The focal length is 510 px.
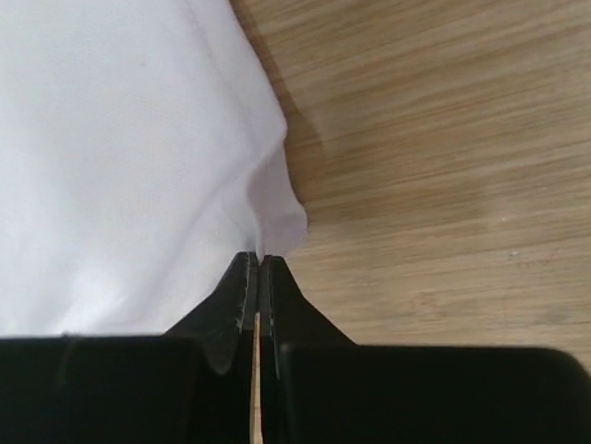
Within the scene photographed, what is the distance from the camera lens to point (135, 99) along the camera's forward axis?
0.162m

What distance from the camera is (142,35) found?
5.93 inches

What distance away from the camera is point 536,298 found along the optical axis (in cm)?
15.4

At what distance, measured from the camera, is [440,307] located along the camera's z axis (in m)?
0.165

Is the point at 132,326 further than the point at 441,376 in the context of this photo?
Yes

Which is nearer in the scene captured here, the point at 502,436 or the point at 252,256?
the point at 502,436

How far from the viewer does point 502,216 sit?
14.5 centimetres

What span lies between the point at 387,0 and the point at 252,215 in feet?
0.253

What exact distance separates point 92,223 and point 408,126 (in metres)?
0.124

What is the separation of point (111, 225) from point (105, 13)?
0.077 metres

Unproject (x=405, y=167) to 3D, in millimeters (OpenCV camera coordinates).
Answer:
(31, -16, 147)

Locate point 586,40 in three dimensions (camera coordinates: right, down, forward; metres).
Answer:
(0.068, -0.042, 0.120)

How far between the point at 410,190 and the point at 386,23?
0.047m

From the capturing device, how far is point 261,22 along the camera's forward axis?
0.139 metres

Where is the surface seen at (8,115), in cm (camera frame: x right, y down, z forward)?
(-10.7, -3.9, 18.1)

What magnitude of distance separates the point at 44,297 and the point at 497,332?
7.28 inches

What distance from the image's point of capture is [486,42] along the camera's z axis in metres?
0.126

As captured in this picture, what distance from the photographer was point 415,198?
0.150 metres

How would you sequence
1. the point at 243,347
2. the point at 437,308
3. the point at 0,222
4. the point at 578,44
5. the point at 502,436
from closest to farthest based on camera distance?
the point at 502,436, the point at 243,347, the point at 578,44, the point at 437,308, the point at 0,222

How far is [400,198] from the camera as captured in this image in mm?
152

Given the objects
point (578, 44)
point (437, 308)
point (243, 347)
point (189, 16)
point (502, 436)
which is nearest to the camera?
point (502, 436)

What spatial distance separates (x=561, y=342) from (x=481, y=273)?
3.3 centimetres

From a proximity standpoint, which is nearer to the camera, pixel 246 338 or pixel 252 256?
pixel 246 338
